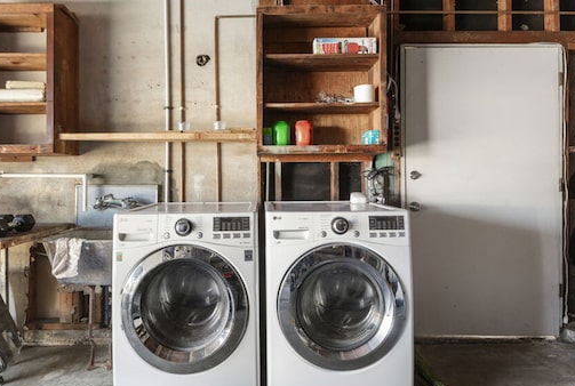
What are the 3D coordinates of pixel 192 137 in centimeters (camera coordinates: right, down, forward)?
(-60, -35, 219)

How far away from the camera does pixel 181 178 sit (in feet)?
7.99

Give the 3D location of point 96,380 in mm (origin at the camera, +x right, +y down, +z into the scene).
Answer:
(-1063, 1044, 1922)

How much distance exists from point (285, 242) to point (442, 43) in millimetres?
1824

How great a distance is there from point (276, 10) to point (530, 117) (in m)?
1.83

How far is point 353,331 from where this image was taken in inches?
67.6

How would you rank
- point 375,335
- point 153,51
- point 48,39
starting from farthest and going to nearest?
1. point 153,51
2. point 48,39
3. point 375,335

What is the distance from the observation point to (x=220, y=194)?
2.44 m

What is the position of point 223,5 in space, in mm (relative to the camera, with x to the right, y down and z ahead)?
(-455, -1327, 2434)

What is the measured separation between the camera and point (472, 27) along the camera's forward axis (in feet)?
8.42

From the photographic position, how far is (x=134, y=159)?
2.41 metres

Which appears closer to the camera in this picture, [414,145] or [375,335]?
[375,335]

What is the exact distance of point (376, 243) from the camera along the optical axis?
164 centimetres

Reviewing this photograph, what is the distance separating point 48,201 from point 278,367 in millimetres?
1922

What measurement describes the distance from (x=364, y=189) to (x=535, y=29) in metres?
1.65

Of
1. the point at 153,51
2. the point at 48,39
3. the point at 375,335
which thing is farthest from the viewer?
the point at 153,51

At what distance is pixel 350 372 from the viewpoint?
5.40 feet

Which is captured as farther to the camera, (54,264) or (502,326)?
(502,326)

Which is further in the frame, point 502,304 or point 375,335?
point 502,304

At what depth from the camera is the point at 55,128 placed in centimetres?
208

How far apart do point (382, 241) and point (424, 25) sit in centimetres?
172

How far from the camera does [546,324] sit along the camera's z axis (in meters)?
2.56

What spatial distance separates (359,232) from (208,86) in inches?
59.8
